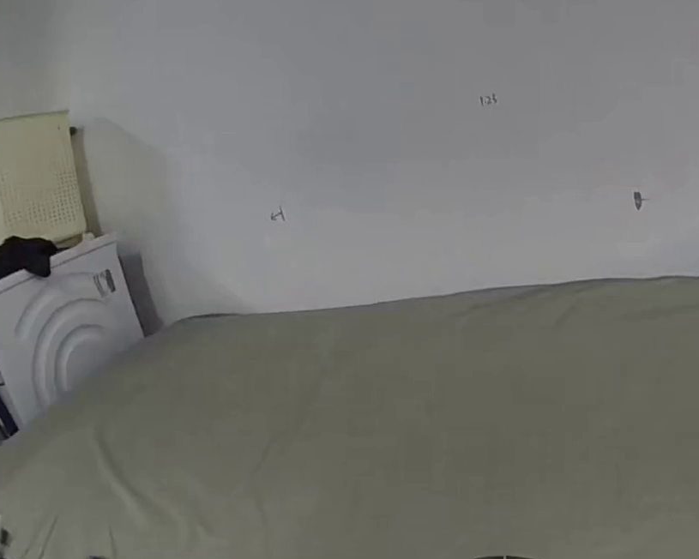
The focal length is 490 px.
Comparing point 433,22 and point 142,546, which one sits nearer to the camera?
point 142,546

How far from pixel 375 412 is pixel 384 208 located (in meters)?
0.722

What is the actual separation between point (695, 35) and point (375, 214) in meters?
0.935

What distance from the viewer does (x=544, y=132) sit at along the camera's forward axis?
3.551ft

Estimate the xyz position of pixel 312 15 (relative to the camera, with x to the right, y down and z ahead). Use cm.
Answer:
(-14.5, -71.8, 124.7)

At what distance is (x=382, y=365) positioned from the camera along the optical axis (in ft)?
2.787

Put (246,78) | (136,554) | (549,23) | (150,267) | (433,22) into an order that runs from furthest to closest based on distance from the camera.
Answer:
(150,267) > (246,78) > (433,22) > (549,23) > (136,554)

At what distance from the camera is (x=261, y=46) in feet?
4.376

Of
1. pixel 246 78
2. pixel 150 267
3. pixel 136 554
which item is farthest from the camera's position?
pixel 150 267

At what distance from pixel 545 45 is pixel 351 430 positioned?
0.965 metres

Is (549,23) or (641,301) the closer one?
(641,301)

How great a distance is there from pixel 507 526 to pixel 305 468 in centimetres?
27.7

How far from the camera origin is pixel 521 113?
1.093 meters

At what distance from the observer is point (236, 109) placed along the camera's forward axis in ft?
4.641

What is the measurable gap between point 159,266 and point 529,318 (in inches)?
51.61

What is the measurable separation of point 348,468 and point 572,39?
1047 mm

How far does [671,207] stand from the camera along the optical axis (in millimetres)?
989

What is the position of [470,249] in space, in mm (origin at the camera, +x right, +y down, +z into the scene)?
(307, -79, 1230)

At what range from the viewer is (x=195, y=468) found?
2.164 ft

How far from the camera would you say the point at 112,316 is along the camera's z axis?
60.37 inches

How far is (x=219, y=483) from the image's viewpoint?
1.988 ft

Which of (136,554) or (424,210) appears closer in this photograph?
(136,554)

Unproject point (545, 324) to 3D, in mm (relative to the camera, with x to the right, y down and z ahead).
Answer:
(360, 80, 849)
